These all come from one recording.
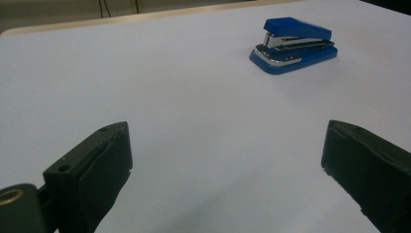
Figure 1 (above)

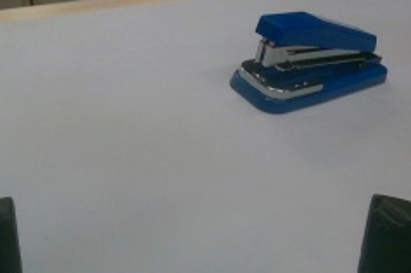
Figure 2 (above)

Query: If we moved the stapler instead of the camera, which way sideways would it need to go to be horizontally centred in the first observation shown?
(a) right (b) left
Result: (b)
